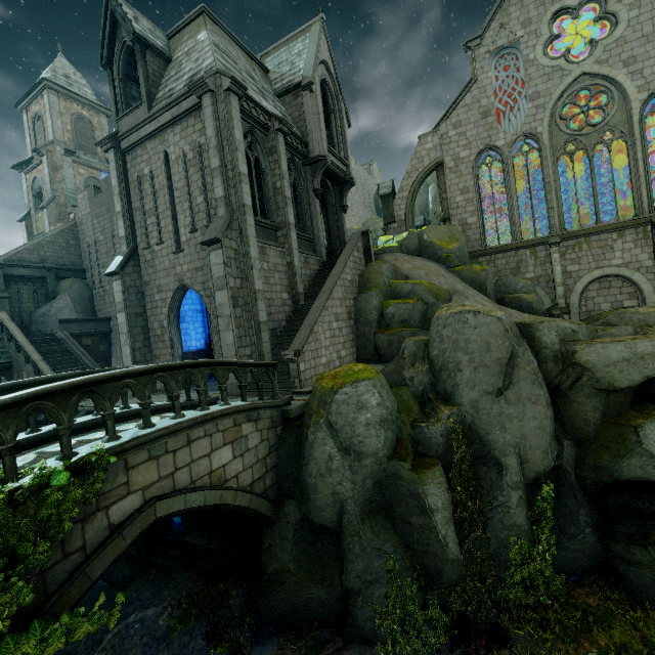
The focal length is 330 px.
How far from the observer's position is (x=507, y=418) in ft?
30.5

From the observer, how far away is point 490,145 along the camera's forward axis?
22.3 meters

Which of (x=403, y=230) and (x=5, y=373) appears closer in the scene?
(x=5, y=373)

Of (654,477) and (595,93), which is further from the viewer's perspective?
(595,93)

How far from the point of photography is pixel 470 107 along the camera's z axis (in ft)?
74.8

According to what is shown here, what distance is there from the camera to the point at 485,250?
22531mm

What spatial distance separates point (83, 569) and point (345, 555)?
5.82 m

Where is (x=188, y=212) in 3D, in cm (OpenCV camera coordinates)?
(-616, -511, 1454)

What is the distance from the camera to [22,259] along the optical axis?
71.8 feet

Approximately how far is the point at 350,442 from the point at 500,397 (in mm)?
4569

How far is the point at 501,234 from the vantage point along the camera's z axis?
59.1 m

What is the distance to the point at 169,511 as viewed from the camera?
6.28 meters

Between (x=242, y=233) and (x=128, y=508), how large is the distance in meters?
9.95

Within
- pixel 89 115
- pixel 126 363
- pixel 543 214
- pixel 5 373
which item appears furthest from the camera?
pixel 543 214

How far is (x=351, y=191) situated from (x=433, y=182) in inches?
541

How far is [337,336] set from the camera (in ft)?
48.2

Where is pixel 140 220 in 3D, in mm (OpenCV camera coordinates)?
(-9223, -5281, 16172)

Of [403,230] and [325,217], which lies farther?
[403,230]

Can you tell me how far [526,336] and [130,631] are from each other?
1475 cm

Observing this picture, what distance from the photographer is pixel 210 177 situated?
1383 cm

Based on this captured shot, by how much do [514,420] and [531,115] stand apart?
2177 centimetres

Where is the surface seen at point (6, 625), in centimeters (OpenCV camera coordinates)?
(-390, 363, 398)

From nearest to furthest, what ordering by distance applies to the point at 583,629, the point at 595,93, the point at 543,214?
the point at 583,629
the point at 595,93
the point at 543,214
